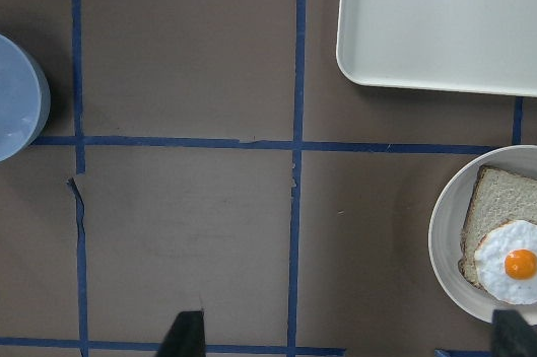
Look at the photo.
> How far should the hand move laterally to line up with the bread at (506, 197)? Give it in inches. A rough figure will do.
right 8 in
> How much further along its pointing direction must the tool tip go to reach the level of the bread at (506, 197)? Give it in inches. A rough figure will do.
~14 in
